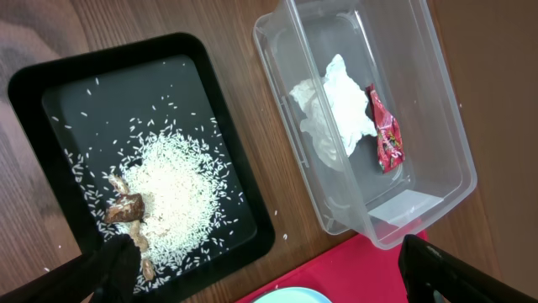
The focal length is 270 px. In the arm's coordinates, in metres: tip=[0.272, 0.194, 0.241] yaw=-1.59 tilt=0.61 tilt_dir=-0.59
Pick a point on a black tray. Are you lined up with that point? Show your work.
Black tray: pixel (155, 67)
Where the gripper would land if it went straight down: (195, 187)
Offset right in the image ≈ -0.048 m
Offset up in the image ≈ 0.142 m
Image right, in the arm's axes = (cos(yaw), sin(yaw)) = (cos(-1.59), sin(-1.59)) = (-0.019, -1.000)
Image up, in the arm's axes = (-sin(yaw), cos(yaw)) = (1.000, -0.019)
Move = offset right × image right + offset up × image up = -0.048 × (-0.019, -1.000) + 0.142 × (1.000, -0.019) = (0.143, 0.045) m
Target = tip + move = (0.272, 0.194) + (0.143, 0.045) = (0.415, 0.239) m
Distance to move = √(0.143² + 0.045²) = 0.150 m
Lined up (within 0.02 m)? 0.150 ≥ 0.02, so no
